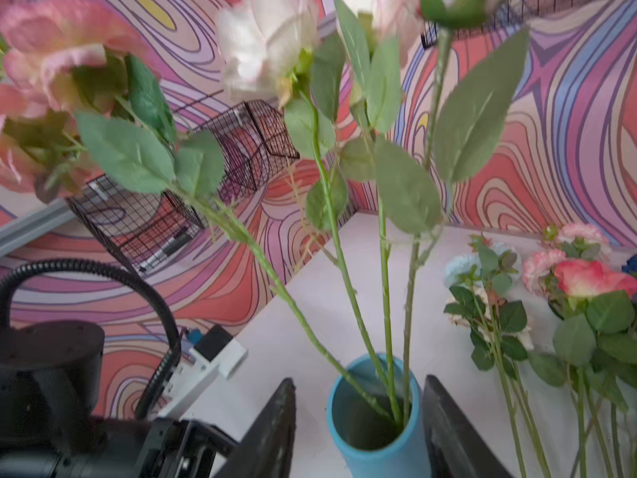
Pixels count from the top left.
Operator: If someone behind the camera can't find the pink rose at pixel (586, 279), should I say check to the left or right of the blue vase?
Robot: right
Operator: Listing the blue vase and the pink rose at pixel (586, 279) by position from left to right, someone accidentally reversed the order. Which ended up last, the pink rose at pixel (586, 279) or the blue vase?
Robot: the blue vase
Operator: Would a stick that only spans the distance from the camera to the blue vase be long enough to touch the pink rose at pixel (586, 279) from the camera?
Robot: no
